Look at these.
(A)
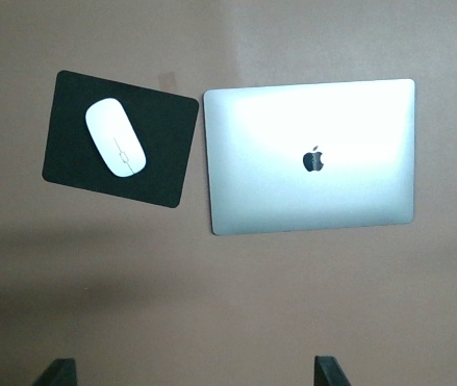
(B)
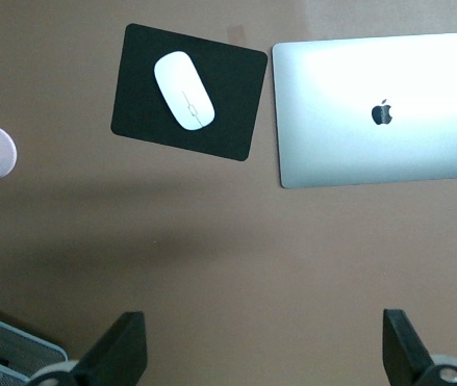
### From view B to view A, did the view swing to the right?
yes

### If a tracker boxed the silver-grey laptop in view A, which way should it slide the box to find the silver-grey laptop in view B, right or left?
right

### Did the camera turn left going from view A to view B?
yes

